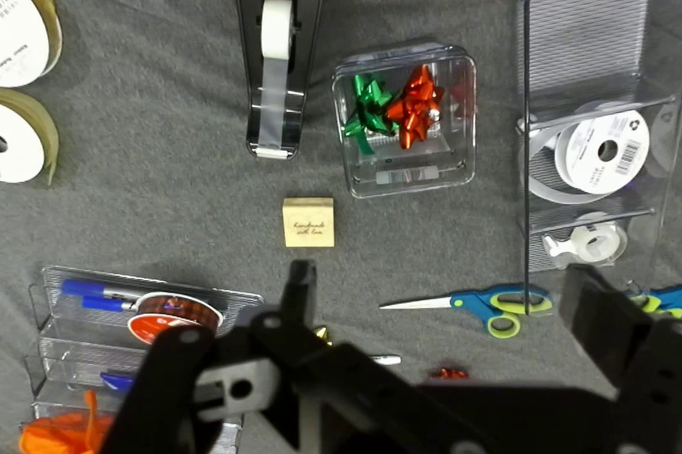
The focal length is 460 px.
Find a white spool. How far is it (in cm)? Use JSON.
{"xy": [590, 157], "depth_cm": 42.7}
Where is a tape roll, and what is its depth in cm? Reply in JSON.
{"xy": [583, 237], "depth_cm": 50.0}
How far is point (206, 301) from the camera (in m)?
0.55
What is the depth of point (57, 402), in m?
0.56
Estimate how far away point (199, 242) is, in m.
0.52
